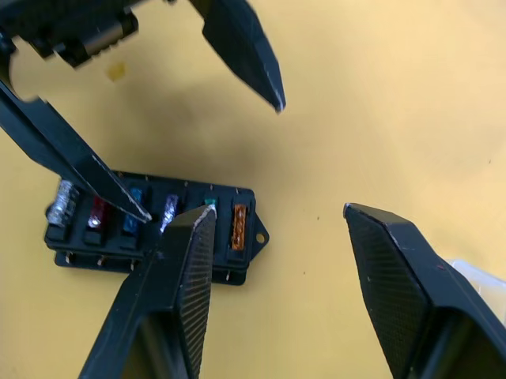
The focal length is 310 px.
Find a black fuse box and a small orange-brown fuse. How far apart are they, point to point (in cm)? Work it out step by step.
Black fuse box: pixel (109, 249), depth ≈ 14.7 cm
Small orange-brown fuse: pixel (239, 208), depth ≈ 16.1 cm
Difference across the image ≈ 6.4 cm
Depth difference = 16.1 − 14.7 = 1.4 cm
Total distance = √(difference across the image² + depth difference²) = √(6.4² + 1.4²) = 6.6 cm
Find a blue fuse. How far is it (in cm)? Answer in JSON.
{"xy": [130, 225], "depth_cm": 14.7}
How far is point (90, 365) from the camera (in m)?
0.053
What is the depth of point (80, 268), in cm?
15.9
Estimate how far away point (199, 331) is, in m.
0.072
